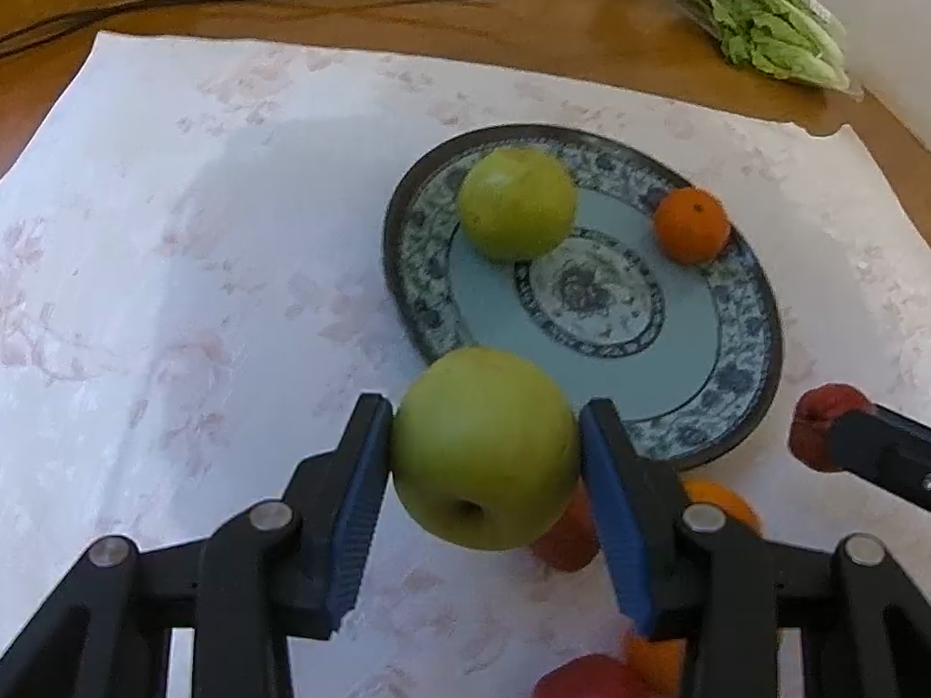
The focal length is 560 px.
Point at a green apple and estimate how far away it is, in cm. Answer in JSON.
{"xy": [486, 435], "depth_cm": 10.3}
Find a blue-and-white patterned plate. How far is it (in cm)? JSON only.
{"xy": [683, 345], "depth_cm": 22.1}
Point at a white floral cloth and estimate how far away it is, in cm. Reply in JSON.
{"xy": [169, 317], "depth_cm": 17.7}
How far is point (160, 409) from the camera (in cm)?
15.6
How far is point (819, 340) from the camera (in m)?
0.250
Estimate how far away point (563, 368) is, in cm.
20.1
